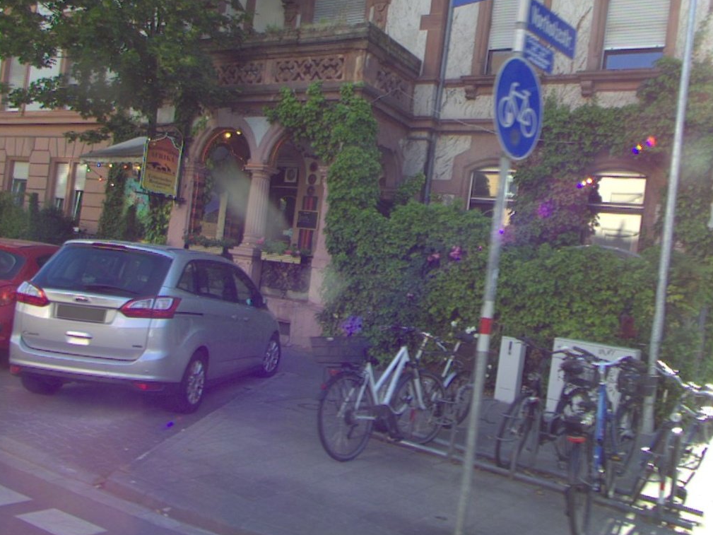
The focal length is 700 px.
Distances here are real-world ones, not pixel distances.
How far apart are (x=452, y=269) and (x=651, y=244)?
3.51 m

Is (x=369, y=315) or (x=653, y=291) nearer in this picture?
(x=653, y=291)

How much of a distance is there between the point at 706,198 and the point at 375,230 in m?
5.29

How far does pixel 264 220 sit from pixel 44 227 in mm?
7447

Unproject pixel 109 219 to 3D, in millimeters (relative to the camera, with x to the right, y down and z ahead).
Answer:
(-6602, -1223, 19335)

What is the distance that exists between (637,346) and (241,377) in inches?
210

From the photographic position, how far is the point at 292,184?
16.0 metres

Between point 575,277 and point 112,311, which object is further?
point 575,277

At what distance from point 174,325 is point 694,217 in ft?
27.0

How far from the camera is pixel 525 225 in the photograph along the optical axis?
1233cm

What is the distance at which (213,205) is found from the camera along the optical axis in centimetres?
1728

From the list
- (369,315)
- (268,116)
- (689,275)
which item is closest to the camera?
(689,275)

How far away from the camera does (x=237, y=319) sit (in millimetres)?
8173

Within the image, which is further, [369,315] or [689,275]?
[369,315]

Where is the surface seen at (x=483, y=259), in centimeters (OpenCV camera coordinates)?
(192, -11, 1038)

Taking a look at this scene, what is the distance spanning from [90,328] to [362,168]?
6.35 meters

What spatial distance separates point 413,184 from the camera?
13.8 meters

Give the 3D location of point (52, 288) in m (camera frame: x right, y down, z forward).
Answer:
(-2.86, 0.20, 6.81)

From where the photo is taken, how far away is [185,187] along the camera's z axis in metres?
14.9

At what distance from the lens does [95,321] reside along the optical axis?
6.68m

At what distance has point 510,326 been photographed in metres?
10.2

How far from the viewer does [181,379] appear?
274 inches

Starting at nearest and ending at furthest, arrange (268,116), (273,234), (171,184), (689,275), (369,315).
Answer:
(689,275)
(369,315)
(268,116)
(171,184)
(273,234)
